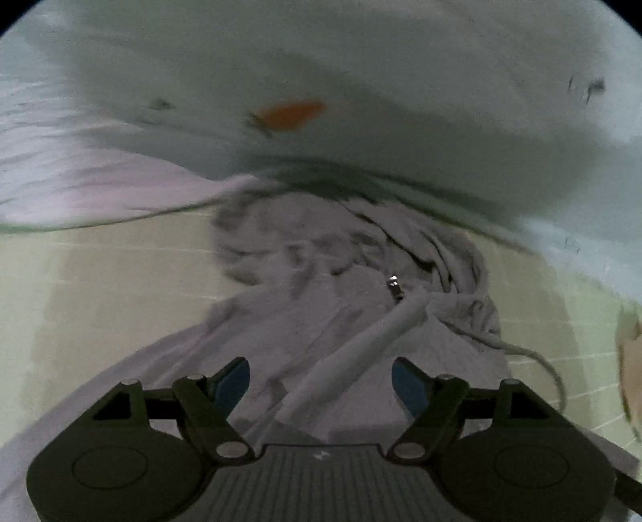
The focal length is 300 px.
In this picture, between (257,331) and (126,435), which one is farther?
(257,331)

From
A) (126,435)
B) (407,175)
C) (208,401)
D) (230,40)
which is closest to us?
(126,435)

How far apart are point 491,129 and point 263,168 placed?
21.7cm

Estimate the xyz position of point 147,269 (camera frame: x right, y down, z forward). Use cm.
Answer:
(-15.5, -1.4, 22.8)

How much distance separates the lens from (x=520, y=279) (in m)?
0.28

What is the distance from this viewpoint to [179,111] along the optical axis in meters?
0.21

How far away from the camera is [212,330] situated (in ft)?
0.65

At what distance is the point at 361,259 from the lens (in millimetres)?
239

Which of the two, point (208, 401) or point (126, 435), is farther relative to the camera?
point (208, 401)

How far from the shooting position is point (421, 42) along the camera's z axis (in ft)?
0.45

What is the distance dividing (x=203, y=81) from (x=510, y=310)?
349 mm

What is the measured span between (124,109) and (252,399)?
0.932 ft

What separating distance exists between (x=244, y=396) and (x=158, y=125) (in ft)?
0.84

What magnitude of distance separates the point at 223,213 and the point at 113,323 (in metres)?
0.14

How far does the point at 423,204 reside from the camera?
0.972 feet

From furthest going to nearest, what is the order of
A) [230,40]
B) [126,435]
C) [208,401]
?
[230,40] → [208,401] → [126,435]

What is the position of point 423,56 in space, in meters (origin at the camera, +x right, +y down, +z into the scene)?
(0.065, -0.151, 0.147)

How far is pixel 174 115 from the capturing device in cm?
21.8

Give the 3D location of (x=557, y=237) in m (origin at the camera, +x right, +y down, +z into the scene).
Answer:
(0.306, -0.063, 0.302)

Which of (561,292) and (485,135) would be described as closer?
(485,135)

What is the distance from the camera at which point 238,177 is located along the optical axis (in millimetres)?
282

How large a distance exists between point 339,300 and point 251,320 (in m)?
0.07

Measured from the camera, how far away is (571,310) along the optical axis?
0.28m
